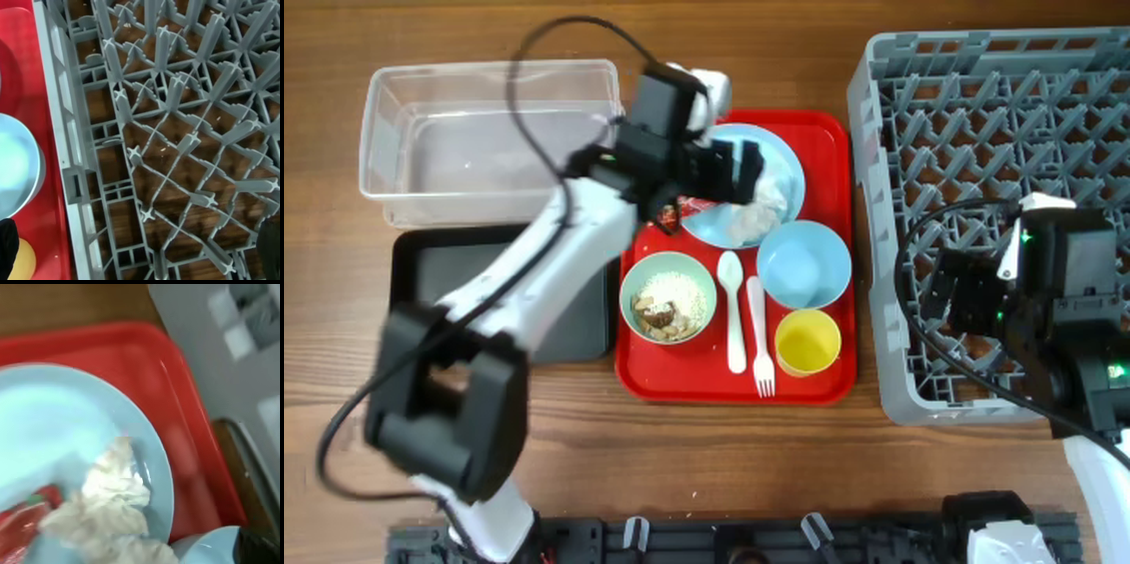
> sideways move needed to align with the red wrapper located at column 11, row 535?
2.2 inches to the left
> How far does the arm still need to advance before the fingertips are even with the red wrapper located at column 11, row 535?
~2.4 inches
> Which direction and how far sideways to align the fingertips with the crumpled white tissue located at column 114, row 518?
0.4 inches to the right
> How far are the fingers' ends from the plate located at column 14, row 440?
~5.3 inches
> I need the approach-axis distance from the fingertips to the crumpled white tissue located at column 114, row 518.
~3.2 inches
